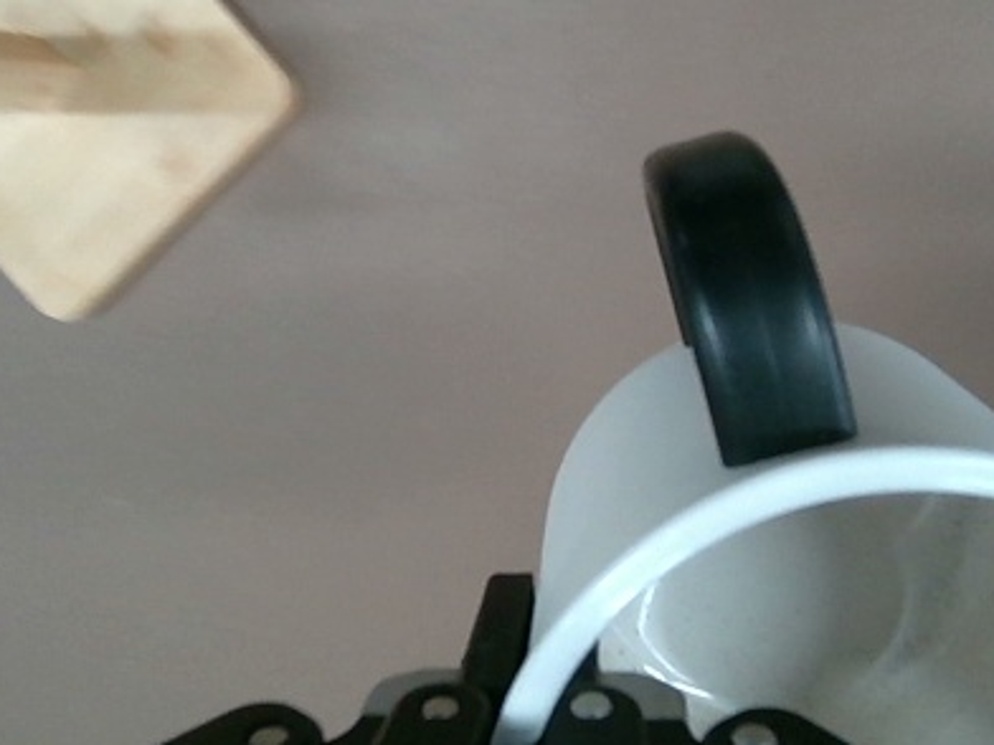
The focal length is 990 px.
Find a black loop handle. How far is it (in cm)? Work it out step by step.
Pixel: (741, 277)
Endpoints: (707, 138), (789, 452)
Span in the image = √((789 − 707)² + (452 − 138)²) = 325 px
Real span ≈ 3.9 cm
Depth = focal length × real span ÷ span in the image = 990 × 3.9 ÷ 325 = 11.9 cm
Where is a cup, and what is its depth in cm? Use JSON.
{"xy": [883, 568], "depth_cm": 19.2}
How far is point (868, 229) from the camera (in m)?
0.412
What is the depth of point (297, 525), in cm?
46.2
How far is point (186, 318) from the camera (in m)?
0.451
